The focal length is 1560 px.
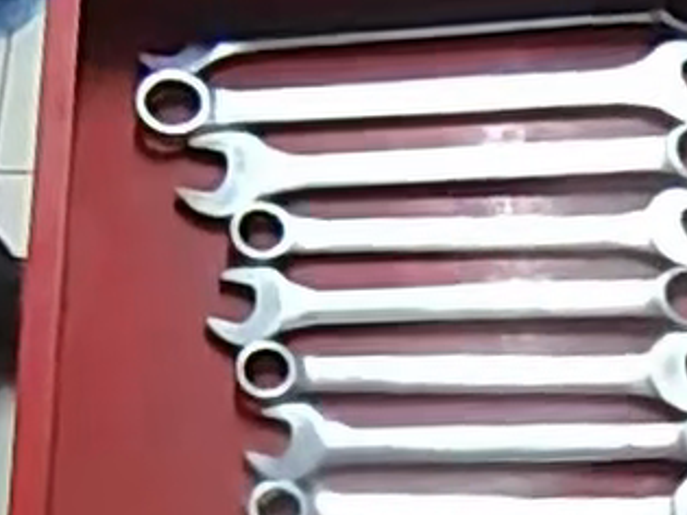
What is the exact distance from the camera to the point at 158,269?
0.725m

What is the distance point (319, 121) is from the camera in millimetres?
741

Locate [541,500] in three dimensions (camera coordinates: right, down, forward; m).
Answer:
(0.084, 0.103, 0.661)

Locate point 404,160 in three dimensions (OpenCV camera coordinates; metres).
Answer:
(0.029, -0.045, 0.731)

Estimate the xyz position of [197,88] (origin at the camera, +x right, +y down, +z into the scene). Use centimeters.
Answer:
(-7.0, -8.1, 74.9)

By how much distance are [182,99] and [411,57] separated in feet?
0.367

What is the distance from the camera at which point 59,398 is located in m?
0.709

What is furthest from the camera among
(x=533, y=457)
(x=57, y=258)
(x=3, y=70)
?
(x=3, y=70)

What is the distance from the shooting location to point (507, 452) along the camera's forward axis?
0.671 m

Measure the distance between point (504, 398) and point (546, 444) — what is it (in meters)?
0.027

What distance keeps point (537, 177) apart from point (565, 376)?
9.7 cm

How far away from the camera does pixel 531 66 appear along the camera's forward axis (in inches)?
29.49

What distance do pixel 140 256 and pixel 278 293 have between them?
0.074 meters

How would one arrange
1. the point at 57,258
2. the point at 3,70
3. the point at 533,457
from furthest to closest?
the point at 3,70
the point at 57,258
the point at 533,457

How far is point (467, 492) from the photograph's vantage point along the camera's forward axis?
0.665 m

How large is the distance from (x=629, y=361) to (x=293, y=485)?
15.6 cm

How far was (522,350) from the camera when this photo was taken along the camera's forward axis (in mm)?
689

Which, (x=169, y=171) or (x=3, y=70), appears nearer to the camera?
(x=169, y=171)

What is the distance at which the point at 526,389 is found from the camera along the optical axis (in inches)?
26.86

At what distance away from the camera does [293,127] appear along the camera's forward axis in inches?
29.15

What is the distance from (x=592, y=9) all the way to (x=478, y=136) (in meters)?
0.083

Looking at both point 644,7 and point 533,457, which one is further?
point 644,7

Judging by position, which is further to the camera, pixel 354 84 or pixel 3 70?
pixel 3 70
